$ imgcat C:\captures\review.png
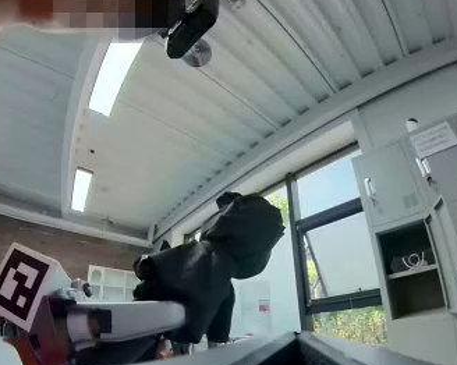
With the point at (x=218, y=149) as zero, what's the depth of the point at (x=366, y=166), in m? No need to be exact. -1.7
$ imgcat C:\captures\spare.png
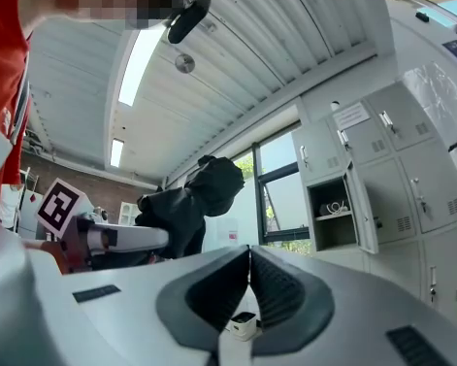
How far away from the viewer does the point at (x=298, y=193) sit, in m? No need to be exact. 1.7
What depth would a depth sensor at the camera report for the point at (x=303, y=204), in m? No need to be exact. 1.6
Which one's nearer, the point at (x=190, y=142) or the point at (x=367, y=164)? point at (x=367, y=164)
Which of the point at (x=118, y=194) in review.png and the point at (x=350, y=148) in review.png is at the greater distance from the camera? point at (x=118, y=194) in review.png
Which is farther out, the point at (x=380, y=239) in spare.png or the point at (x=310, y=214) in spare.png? point at (x=310, y=214) in spare.png
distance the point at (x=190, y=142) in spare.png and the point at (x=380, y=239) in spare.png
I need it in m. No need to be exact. 3.0
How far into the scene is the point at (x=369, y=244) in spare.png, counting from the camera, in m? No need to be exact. 0.4
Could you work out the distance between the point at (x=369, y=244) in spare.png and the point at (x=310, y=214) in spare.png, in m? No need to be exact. 0.4
